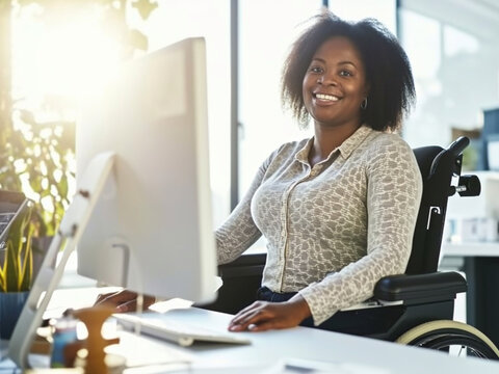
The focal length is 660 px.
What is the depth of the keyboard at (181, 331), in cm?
109.6
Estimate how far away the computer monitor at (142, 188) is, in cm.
95.0
